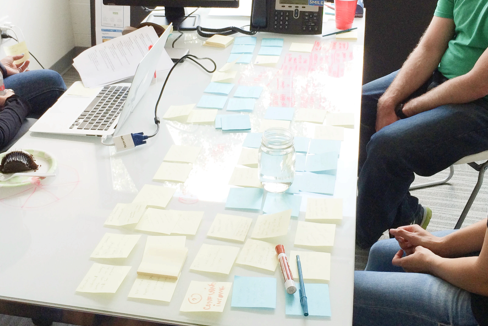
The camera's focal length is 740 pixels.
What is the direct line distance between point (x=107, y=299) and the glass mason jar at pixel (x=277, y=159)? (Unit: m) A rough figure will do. 0.4
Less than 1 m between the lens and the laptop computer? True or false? False
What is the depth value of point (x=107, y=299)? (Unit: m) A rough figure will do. 1.3
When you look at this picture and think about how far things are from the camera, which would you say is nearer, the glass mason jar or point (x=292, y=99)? glass mason jar
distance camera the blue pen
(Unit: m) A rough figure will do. 1.3
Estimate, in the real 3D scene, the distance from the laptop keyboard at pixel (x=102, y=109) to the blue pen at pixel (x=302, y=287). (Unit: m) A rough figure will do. 0.8
